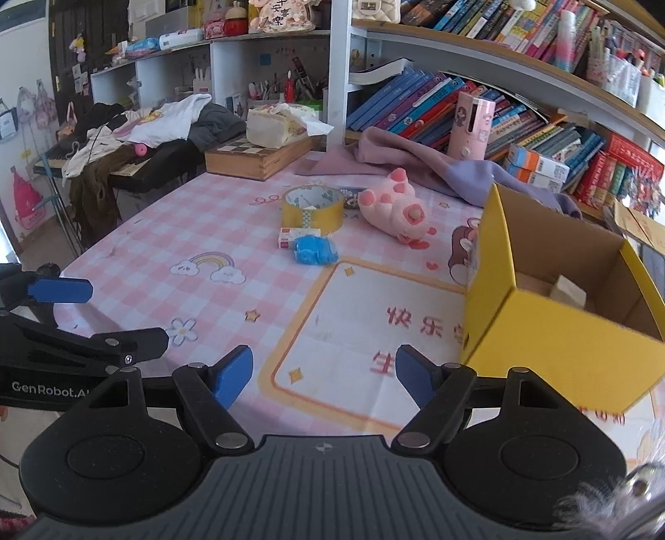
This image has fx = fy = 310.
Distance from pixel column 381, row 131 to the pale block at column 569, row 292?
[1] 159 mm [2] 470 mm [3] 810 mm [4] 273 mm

2

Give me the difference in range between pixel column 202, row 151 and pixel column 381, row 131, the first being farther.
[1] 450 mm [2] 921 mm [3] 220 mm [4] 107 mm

4

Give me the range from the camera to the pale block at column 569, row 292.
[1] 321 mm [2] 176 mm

1

